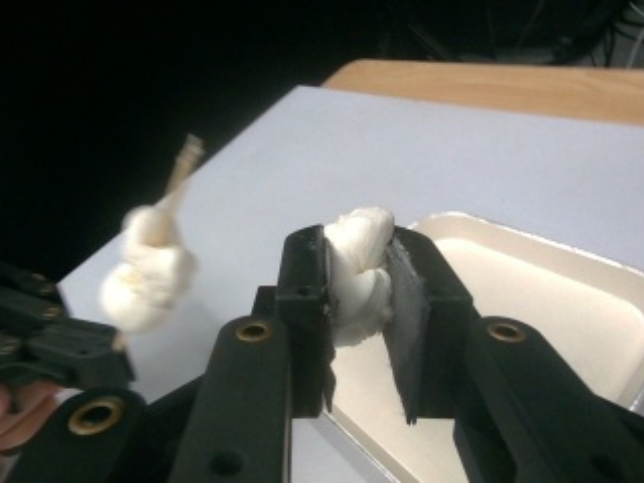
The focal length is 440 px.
| the spot at column 606, row 162 camera depth (centimeters) | 29.3 |
| line length the spot at column 439, row 383 to the spot at column 606, row 162 (centimeters) | 28.2 |
| depth to the spot at column 439, row 383 (centimeters) | 7.9 |
| closest to lens, the spot at column 542, row 192 or the spot at column 401, row 365 | spot at column 401, row 365 |
